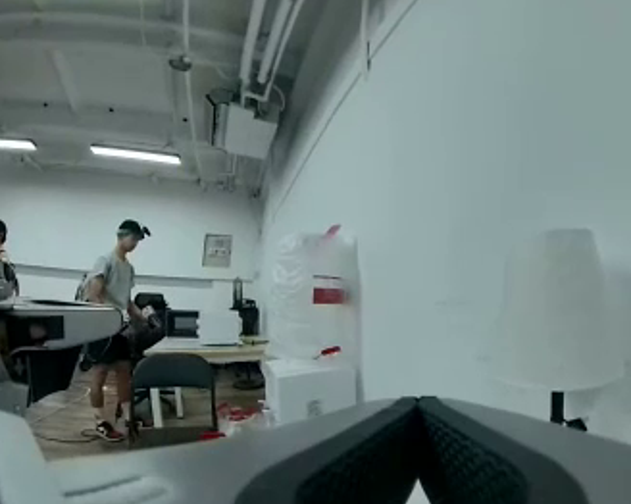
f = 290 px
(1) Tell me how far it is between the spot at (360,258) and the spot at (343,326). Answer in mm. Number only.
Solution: 265
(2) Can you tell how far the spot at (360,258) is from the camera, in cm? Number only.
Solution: 109
